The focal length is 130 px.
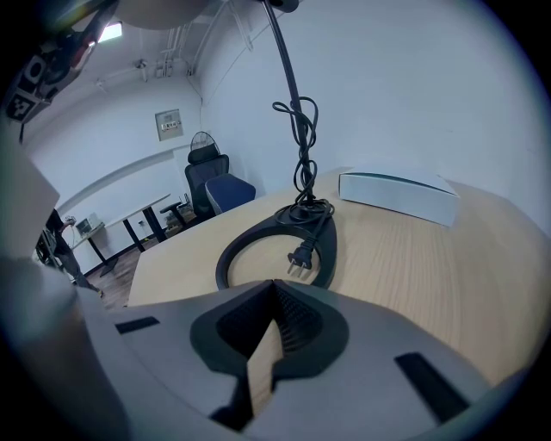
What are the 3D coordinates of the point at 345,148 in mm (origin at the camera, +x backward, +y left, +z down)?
(-691, -418, -418)

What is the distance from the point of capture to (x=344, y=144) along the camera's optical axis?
26.87 inches

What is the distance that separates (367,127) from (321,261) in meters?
0.81

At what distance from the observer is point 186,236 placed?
10.46 inches

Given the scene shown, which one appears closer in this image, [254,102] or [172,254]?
[172,254]

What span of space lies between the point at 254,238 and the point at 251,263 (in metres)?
0.05

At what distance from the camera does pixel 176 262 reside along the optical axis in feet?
0.62

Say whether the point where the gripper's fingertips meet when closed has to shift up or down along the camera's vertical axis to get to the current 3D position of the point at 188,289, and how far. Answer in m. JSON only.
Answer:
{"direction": "down", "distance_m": 0.042}

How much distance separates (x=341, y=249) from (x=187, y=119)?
303.5 cm

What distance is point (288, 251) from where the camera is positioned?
0.17 metres

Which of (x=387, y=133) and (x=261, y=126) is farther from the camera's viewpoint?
(x=261, y=126)

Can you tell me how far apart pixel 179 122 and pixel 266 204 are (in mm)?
2789

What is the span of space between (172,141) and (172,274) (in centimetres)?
273.3

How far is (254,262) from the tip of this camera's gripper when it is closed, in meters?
0.06

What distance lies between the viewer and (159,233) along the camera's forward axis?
133.2 centimetres

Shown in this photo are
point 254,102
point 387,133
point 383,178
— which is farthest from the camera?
point 254,102

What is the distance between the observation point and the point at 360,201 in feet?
0.85

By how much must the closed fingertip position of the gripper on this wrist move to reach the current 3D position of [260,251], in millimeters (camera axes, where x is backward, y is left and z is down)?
(-74, 17, -3)

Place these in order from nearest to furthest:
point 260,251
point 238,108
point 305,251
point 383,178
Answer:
point 305,251, point 260,251, point 383,178, point 238,108

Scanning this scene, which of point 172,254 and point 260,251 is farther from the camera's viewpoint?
point 172,254

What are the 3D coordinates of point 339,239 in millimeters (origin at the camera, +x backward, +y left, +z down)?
(-177, -91, 34)

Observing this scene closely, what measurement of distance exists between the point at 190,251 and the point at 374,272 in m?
0.28

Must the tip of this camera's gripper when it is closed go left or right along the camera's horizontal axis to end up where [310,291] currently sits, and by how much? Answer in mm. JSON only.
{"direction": "right", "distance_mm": 31}

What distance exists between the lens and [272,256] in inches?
6.67

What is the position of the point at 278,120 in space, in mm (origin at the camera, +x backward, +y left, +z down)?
(-947, -10, -812)

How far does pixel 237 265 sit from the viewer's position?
0.16 m

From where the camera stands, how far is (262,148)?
1.24m
